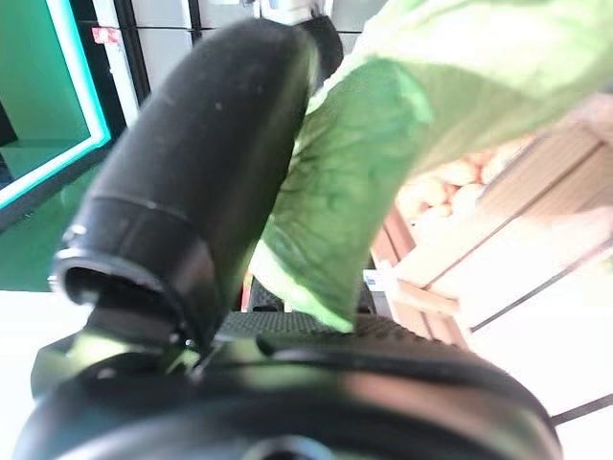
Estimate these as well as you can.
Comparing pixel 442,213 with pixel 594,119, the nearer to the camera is pixel 594,119.
